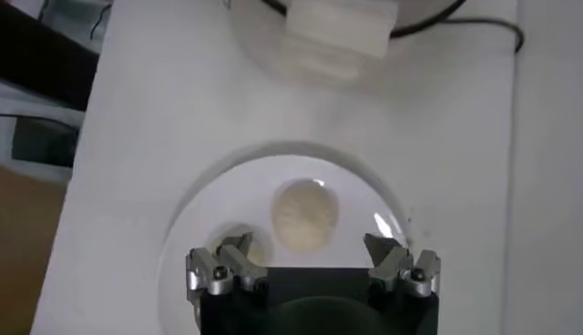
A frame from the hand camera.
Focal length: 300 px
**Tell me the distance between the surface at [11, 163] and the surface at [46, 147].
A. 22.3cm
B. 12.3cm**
B. 12.3cm

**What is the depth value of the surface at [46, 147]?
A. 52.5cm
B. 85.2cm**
B. 85.2cm

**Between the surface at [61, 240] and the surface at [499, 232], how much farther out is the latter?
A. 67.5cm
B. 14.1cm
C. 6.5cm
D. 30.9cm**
C. 6.5cm

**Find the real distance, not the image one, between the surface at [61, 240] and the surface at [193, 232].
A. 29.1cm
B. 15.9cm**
B. 15.9cm

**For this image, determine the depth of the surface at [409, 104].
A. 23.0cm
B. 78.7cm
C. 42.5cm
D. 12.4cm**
C. 42.5cm

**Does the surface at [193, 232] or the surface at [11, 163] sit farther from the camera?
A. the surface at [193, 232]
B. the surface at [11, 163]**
B. the surface at [11, 163]

